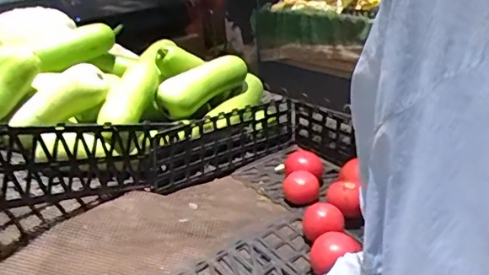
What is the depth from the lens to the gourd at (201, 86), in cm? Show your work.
Edges: (158, 106), (246, 68)
Actual span across the view: about 19.4 cm
Span in the image = sqrt((246 - 158)^2 + (106 - 68)^2) = 96 px
Focal length: about 480 px
Distance = focal length * actual span / span in the image = 480 * 19.4 / 96 = 97.0 cm
